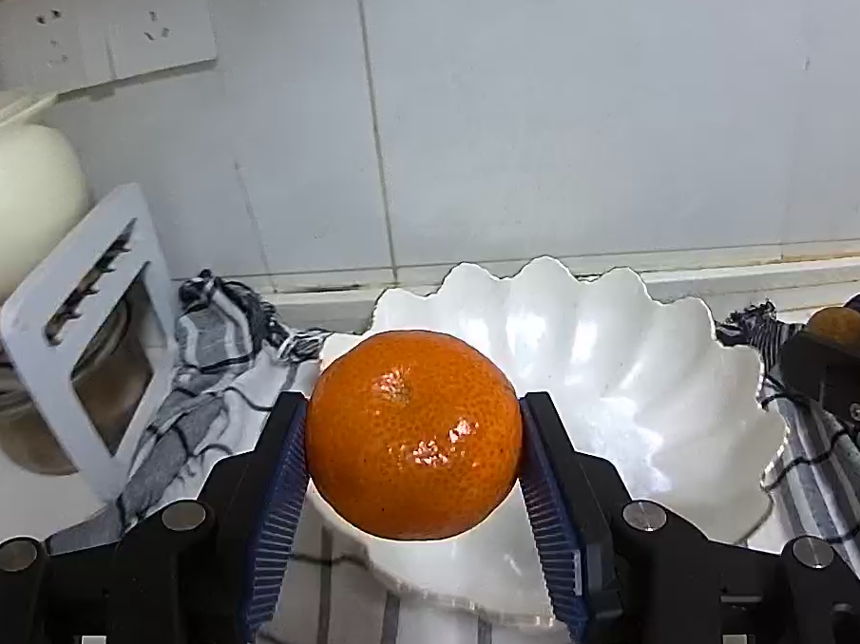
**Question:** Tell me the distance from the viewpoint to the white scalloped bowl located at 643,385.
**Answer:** 38.3 centimetres

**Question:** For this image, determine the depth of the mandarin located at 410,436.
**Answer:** 9.5 centimetres

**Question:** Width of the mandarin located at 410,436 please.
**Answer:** 3.9 centimetres

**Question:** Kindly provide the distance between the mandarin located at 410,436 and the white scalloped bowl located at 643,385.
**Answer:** 33.7 centimetres

